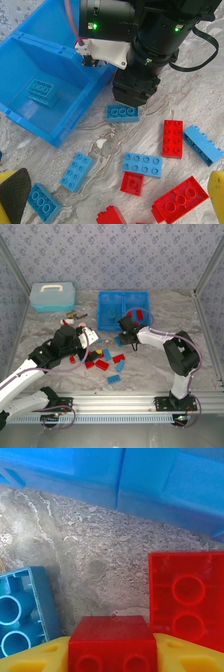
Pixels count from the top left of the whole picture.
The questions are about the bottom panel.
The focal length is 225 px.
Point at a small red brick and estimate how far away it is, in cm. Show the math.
Location: (110, 636)
Edges: (68, 657), (157, 657)
Size in the image = 157 - 68 = 89 px
Actual size ~ 3.1 cm
Depth = focal length * actual size / size in the image = 225 * 3.1 / 89 = 7.8 cm
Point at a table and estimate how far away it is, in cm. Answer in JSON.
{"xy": [97, 555], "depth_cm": 11.8}
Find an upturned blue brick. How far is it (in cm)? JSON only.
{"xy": [11, 621], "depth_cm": 9.7}
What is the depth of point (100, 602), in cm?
11.8
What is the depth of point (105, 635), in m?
0.084
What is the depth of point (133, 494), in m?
0.065
